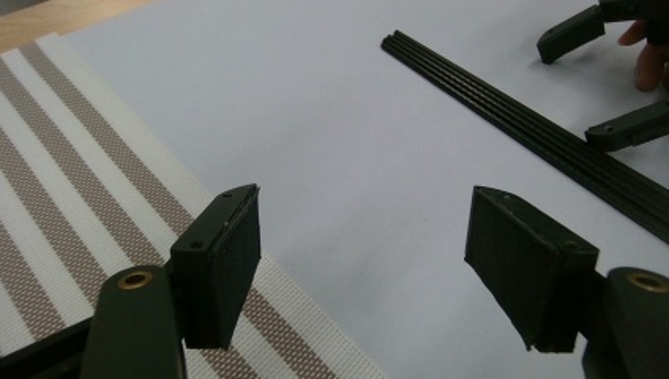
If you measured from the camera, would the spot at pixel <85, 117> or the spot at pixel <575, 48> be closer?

spot at pixel <85, 117>

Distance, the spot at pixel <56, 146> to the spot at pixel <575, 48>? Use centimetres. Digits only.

34.7

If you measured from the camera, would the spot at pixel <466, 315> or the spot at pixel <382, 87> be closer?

spot at pixel <466, 315>

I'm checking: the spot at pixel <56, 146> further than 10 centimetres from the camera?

yes

